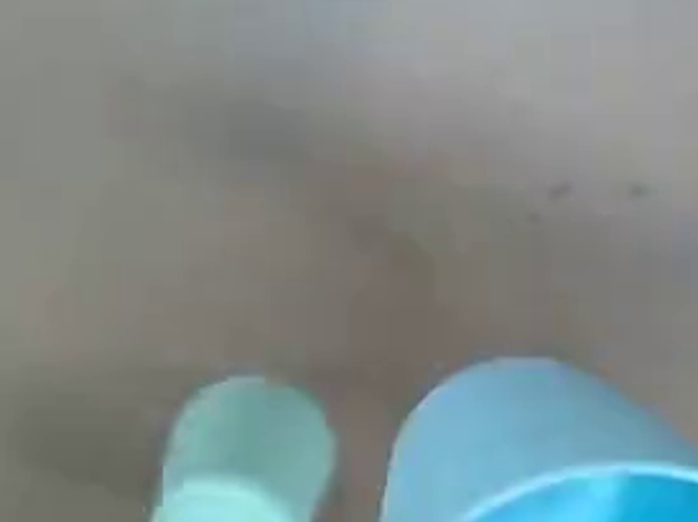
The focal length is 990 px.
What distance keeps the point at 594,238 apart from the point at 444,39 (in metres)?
0.106

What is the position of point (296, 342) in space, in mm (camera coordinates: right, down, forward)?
(-22, 37, 441)

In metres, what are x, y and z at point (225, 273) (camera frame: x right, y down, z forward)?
(-0.053, 0.006, 0.435)

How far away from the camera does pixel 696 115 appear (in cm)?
40.7

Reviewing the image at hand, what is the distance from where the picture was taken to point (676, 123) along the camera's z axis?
40.8 cm

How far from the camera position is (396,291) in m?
0.433

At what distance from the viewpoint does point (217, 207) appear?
42.8 cm

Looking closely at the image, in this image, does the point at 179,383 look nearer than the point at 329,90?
No

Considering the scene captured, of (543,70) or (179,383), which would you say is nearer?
(543,70)

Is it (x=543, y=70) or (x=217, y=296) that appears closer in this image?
(x=543, y=70)

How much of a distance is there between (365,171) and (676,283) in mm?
145

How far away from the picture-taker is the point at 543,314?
43.1 cm

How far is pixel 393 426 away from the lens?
0.449 meters

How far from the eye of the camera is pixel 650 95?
1.331 ft

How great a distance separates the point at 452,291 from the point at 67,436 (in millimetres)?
188

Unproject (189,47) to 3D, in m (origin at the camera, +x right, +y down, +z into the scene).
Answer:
(-0.064, -0.087, 0.413)

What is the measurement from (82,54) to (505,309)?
0.206 meters

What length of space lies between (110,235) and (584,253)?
204 mm

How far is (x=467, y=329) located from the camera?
0.435 meters

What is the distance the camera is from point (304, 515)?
0.397 m

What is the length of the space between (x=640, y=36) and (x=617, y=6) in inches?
0.62
